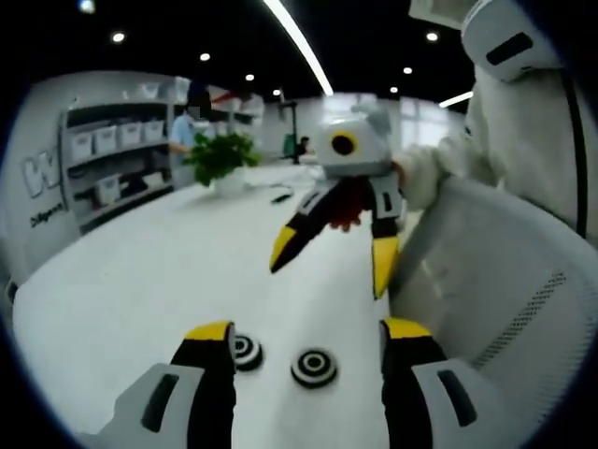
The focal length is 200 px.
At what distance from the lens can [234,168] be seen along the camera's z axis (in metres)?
0.78

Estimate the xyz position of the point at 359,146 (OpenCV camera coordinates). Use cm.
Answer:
(5.4, -8.1, 17.6)

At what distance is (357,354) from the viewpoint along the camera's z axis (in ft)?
0.59

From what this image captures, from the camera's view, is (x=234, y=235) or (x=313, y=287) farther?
(x=234, y=235)

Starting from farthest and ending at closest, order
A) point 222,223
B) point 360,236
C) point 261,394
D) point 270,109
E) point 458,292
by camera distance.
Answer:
point 270,109
point 222,223
point 360,236
point 458,292
point 261,394

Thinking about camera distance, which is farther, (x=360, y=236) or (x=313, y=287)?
(x=360, y=236)

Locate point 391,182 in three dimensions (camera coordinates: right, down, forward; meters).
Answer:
(0.090, -0.048, 0.185)

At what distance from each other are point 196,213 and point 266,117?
4.48 m

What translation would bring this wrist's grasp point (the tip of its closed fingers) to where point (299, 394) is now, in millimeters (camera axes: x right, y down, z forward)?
(-7, 96, 24)

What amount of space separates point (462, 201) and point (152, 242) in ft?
2.19

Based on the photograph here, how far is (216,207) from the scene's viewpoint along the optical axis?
707mm

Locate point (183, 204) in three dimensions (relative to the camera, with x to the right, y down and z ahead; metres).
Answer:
(-0.550, -0.118, 0.788)

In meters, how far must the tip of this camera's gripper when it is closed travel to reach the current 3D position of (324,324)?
0.12

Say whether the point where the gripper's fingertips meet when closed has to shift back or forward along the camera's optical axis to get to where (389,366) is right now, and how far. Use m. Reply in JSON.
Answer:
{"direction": "back", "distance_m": 0.047}

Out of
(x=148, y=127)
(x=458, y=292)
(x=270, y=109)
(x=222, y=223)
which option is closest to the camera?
(x=458, y=292)

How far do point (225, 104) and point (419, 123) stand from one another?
424.5 centimetres

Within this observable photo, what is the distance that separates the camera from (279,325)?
0.736 feet

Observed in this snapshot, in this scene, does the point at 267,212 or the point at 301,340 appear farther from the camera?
the point at 267,212

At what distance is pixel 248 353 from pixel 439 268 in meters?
0.25

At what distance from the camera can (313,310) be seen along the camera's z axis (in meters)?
0.25

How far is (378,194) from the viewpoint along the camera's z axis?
0.597ft

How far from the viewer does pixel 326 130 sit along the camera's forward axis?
0.18 metres

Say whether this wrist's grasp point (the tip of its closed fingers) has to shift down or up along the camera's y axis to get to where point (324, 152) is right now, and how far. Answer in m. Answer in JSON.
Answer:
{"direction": "up", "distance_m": 0.139}

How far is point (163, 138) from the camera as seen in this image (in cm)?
172.2

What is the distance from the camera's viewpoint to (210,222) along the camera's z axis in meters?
0.56

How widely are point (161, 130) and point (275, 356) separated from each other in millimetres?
2541

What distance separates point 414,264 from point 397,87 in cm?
516.2
